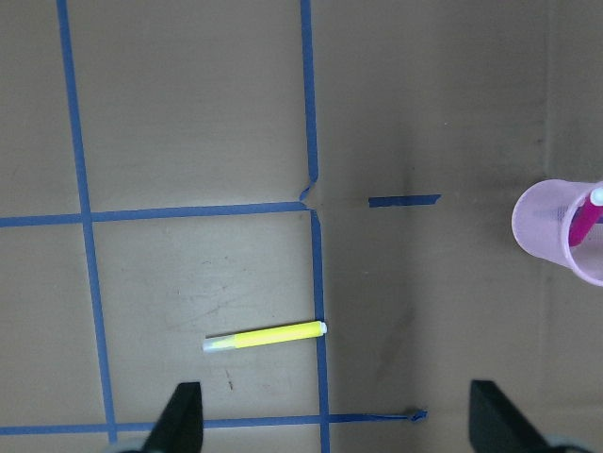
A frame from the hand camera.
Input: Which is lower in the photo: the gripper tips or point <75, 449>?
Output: In the photo, point <75, 449> appears lower than the gripper tips.
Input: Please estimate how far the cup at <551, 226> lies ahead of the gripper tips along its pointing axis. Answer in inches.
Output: Close to 8.6in.
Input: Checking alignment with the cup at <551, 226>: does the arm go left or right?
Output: The cup at <551, 226>? right.
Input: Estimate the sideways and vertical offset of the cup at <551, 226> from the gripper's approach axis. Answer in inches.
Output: You'd move 7.9in to the right and 1.4in up.
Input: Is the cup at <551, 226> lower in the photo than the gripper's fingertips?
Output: No.
